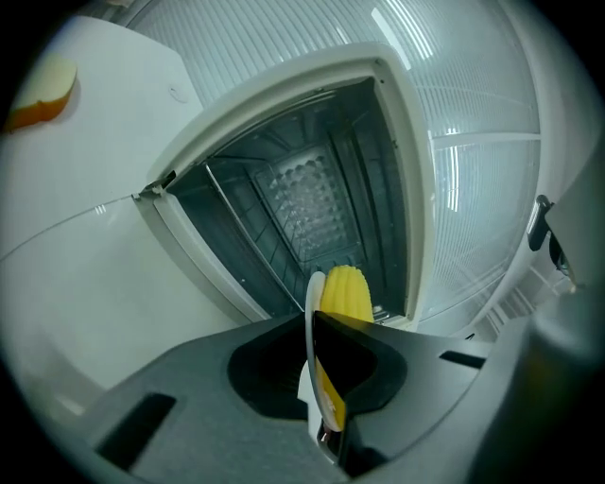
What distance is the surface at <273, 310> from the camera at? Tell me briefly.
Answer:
Close to 0.218m.
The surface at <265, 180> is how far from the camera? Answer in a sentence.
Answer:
It's 0.317m away.
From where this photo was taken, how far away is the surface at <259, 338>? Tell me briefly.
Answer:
0.062m.
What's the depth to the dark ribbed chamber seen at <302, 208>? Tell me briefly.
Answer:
0.363m or so.
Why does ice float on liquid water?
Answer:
Ice is less dense than liquid water because its molecules sit in a more open crystal structure.
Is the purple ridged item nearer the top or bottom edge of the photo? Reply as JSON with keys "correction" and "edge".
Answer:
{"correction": "the ridged item is yellow, not purple", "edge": "bottom"}
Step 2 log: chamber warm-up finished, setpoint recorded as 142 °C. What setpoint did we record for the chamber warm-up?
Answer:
142 °C
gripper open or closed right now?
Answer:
Closed on a held item
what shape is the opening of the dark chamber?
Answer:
It's a four-sided opening with rounded corners, bowed by the wide-angle lens.
